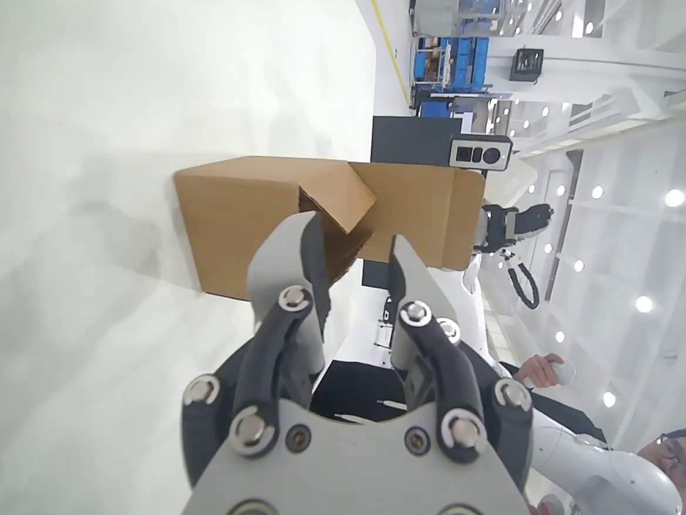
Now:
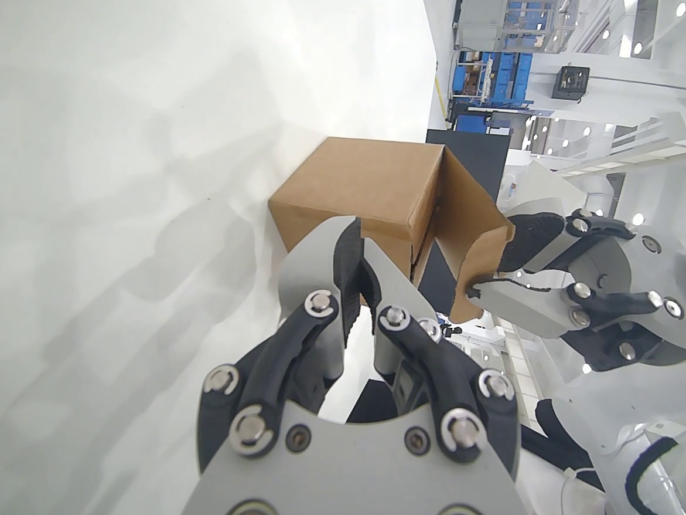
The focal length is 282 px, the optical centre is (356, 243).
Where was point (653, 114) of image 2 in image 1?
[605, 90]
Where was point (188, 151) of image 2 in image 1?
[87, 135]
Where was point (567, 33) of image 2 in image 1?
[520, 15]
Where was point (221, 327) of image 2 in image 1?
[143, 295]
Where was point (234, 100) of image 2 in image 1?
[130, 88]
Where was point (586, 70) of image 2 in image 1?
[540, 51]
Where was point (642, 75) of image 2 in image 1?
[594, 54]
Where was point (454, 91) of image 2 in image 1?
[415, 78]
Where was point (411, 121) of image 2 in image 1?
[354, 109]
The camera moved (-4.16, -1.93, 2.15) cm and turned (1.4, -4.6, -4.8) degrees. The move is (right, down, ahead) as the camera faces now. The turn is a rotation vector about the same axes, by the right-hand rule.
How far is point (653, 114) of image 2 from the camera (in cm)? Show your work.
In image 1: (605, 90)
Lens distortion: too large to triangulate
Depth: about 615.1 cm
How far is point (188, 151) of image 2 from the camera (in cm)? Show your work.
In image 1: (87, 135)
Lens distortion: too large to triangulate
Depth: about 10.6 cm
